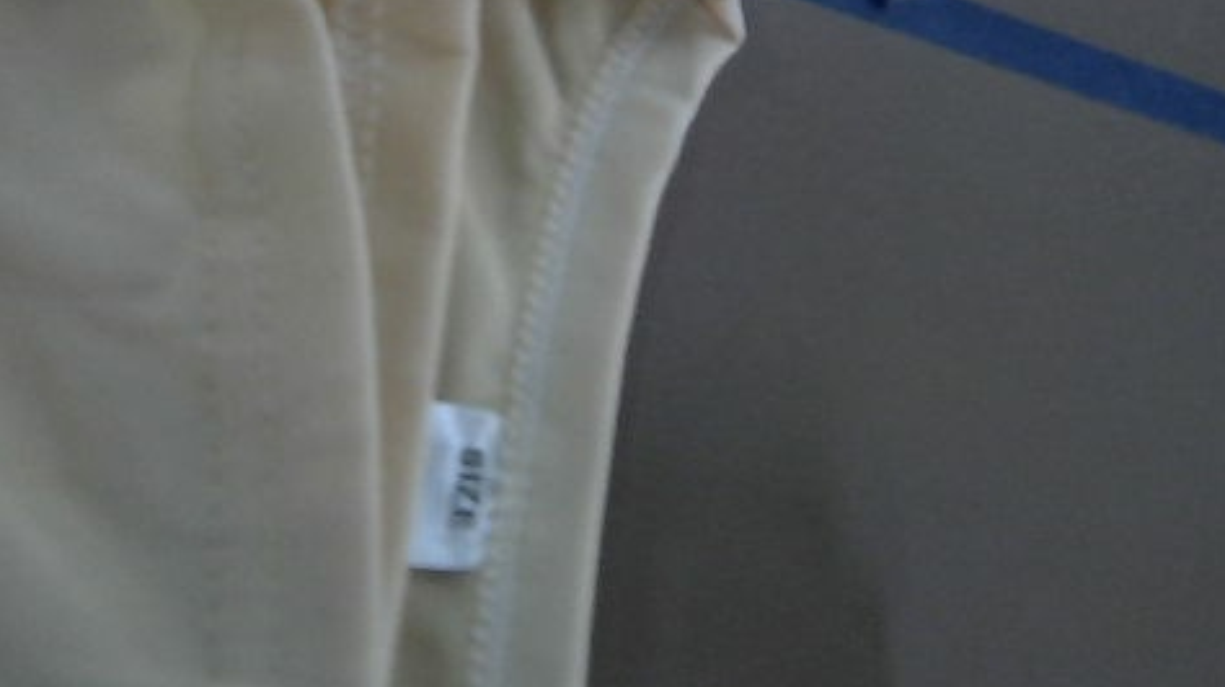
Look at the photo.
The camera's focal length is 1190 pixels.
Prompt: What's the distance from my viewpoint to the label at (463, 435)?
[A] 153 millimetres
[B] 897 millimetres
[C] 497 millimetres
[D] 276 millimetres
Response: A

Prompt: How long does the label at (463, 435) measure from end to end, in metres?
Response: 0.020 metres

